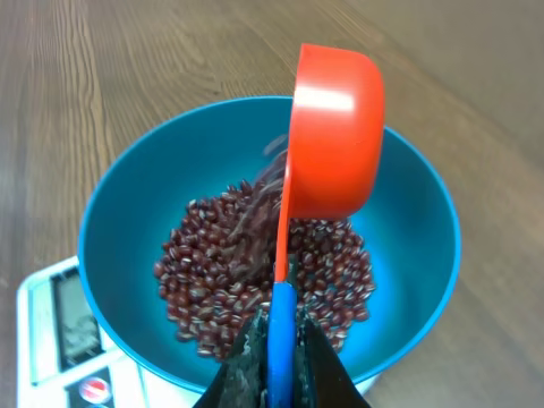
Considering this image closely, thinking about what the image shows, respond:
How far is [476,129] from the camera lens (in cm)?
37.0

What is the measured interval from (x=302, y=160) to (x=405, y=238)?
11.3cm

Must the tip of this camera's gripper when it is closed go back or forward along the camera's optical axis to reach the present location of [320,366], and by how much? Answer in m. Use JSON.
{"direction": "back", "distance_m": 0.028}

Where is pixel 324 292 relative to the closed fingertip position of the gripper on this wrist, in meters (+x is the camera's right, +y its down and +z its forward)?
(0.024, 0.015, 0.107)

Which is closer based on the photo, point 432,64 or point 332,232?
point 332,232

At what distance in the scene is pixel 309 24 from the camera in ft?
1.725

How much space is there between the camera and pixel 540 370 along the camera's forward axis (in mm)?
216

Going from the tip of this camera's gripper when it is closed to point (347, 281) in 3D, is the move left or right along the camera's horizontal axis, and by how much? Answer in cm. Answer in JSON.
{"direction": "right", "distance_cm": 3.7}

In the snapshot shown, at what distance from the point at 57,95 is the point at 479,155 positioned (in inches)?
17.37

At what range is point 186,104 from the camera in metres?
0.395

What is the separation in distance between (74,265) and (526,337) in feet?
0.982

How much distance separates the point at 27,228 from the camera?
0.291 metres

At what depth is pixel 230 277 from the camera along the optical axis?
0.680 feet

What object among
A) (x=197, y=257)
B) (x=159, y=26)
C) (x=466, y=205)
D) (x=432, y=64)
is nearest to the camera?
(x=197, y=257)

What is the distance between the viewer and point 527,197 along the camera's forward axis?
30.8 cm

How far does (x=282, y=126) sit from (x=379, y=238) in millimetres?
92

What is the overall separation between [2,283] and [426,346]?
285mm

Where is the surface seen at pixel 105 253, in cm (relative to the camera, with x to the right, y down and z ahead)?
(-7.6, 2.3, 17.4)

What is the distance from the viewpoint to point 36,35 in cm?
49.5

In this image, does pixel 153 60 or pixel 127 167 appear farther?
pixel 153 60

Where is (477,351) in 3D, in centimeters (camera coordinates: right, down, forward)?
(13.0, 9.3, 22.4)

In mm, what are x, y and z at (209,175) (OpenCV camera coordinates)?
(-40, -19, 241)

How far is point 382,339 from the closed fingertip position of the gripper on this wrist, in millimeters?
99

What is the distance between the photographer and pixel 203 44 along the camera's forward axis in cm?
48.3

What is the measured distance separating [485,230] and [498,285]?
50mm

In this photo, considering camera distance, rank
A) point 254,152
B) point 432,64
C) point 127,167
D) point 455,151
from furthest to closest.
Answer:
1. point 432,64
2. point 455,151
3. point 254,152
4. point 127,167

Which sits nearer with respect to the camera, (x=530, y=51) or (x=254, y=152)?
(x=254, y=152)
